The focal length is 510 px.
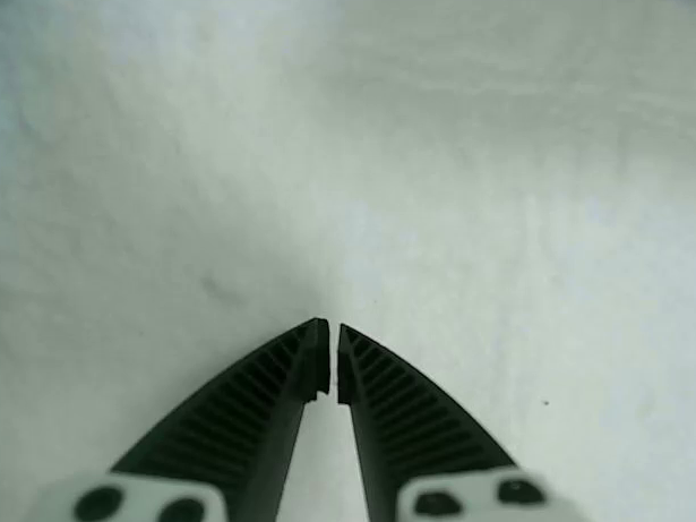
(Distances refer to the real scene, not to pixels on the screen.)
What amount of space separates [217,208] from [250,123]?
22 mm

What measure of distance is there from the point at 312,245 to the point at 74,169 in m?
0.060

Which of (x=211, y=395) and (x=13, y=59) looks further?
(x=13, y=59)

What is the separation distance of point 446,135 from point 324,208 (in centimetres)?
3.6

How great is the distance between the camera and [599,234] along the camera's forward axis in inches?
5.24

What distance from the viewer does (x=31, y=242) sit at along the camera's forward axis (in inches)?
4.91

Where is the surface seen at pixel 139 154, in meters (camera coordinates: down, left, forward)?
(-0.026, 0.050, 0.125)

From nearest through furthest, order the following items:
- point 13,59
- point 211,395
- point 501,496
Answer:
point 501,496
point 211,395
point 13,59

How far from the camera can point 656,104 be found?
132mm

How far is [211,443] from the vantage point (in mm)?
88

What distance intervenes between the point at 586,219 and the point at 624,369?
0.137 ft

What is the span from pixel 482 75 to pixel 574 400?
8.8 centimetres

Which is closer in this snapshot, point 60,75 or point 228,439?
point 228,439

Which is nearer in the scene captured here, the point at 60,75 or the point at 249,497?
the point at 249,497

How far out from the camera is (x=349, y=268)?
0.426 feet

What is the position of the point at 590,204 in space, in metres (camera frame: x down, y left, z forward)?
(-0.015, -0.063, 0.133)

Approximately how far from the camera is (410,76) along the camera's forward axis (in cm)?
12.8

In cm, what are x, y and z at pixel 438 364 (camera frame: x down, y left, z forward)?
(2.7, -2.4, 13.3)

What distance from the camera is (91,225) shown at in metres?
0.125

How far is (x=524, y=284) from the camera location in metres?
0.133

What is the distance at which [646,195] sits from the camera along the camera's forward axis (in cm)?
13.3

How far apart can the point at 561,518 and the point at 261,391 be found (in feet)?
0.188

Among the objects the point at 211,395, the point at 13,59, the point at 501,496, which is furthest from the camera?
the point at 13,59
